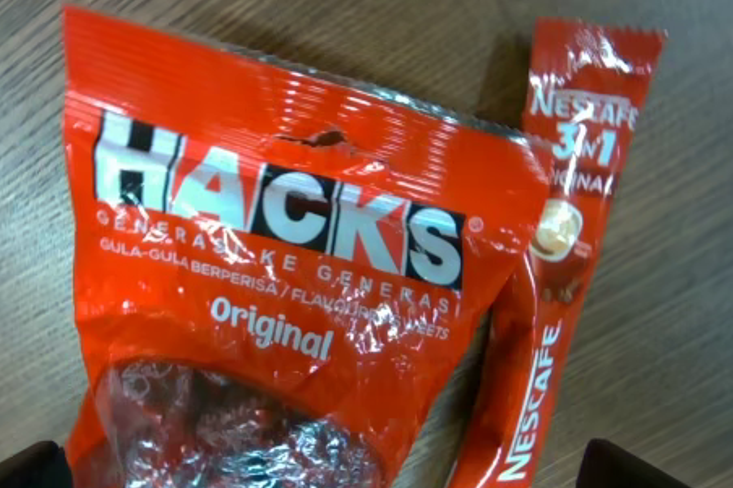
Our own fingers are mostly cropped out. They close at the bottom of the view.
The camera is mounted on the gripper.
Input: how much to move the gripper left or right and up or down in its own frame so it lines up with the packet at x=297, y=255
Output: You'd move 0.005 meters left and 0.026 meters up.
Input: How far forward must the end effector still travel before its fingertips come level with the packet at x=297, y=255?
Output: Estimated 0.037 meters.
